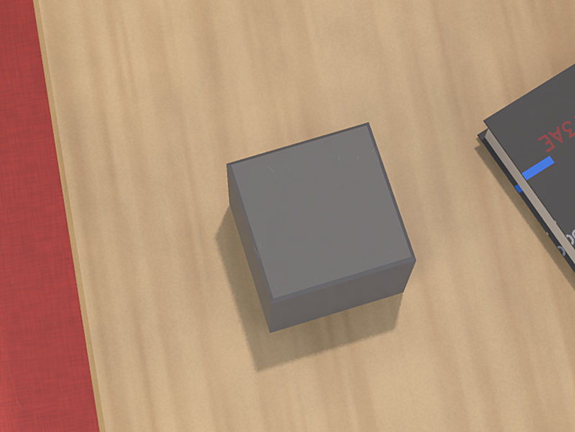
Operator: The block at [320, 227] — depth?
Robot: 45.5 centimetres
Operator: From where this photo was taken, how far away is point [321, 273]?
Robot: 45.1 centimetres
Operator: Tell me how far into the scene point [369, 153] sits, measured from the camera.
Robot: 46.1 centimetres
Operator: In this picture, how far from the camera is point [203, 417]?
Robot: 48.4 centimetres
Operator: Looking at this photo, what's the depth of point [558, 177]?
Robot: 48.9 centimetres
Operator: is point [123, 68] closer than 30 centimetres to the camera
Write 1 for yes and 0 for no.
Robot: 0
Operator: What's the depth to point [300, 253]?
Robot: 45.2 centimetres
